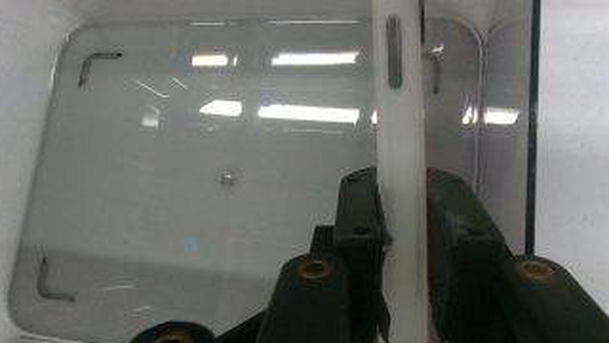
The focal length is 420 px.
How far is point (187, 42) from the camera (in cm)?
21.2
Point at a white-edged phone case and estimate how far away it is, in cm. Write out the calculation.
Location: (400, 145)
Edge pixels: (377, 183), (424, 182)
Apparent size = sqrt((424 - 377)^2 + (183 - 182)^2) = 47 px
True size ≈ 1.0 cm
Depth = focal length * true size / apparent size = 420 * 1.0 / 47 = 8.9 cm
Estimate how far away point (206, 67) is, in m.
0.208
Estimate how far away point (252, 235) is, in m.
0.189
